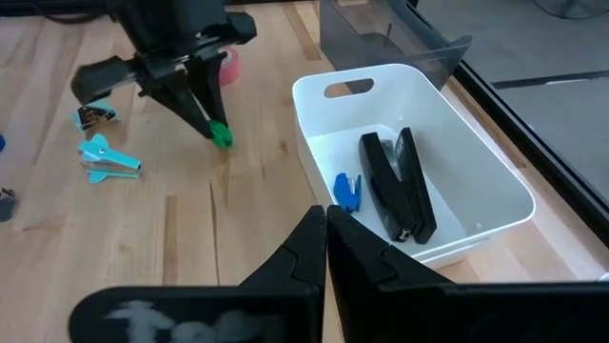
**Give three numbers, x, y, z, in inches: the position of the pink tape roll relative to the camera, with axes x right, y down, z forward.**
(-3.7, -5.6, 16.2)

**pos of the blue staple remover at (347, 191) relative to cam, x right, y down, z forward, in inches**
(1.7, 0.7, 11.6)

**Give me the signed offset of the black stapler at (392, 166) from the camera along each of the axes x right, y down, z forward, in inches.**
(3.5, -0.2, 12.2)

